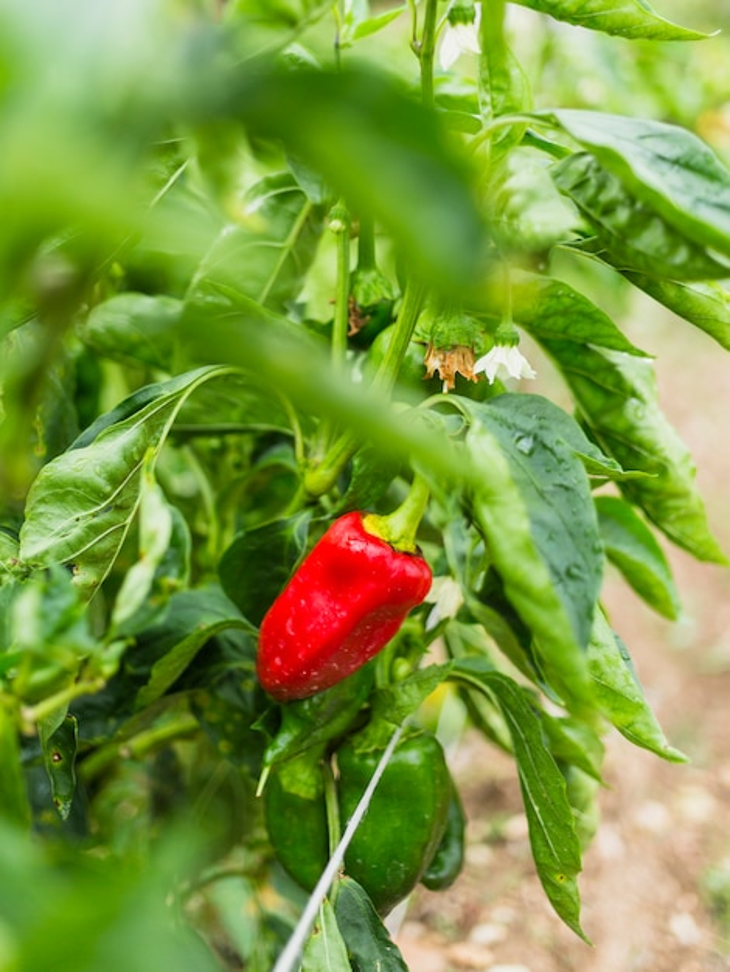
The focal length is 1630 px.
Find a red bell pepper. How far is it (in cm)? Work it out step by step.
Position in the image: (339, 609)
Endpoints: (267, 691), (392, 545)
Size in the image = √((392 − 267)² + (691 − 545)²) = 192 px
True size ≈ 7.9 cm
Distance from the camera = focal length × true size / size in the image = 1630 × 7.9 / 192 = 67.1 cm
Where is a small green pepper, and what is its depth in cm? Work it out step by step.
Position in the image: (395, 815)
Endpoints: (382, 912), (404, 739)
Size in the image = √((404 − 382)² + (912 − 739)²) = 174 px
True size ≈ 7.9 cm
Distance from the camera = focal length × true size / size in the image = 1630 × 7.9 / 174 = 74.0 cm
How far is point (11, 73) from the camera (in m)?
0.403
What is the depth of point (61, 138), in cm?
40.0
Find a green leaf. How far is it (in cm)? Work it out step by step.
Position in the image: (539, 528)
Endpoints: (508, 395), (580, 699)
Size in the image = √((580 − 508)² + (699 − 395)²) = 312 px
True size ≈ 10.7 cm
Distance from the camera = focal length × true size / size in the image = 1630 × 10.7 / 312 = 55.9 cm
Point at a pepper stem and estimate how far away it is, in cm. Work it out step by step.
Position in the image: (401, 519)
Endpoints: (385, 541), (427, 485)
Size in the image = √((427 − 385)² + (541 − 485)²) = 70 px
True size ≈ 2.9 cm
Distance from the camera = focal length × true size / size in the image = 1630 × 2.9 / 70 = 67.5 cm
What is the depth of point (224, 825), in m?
0.945
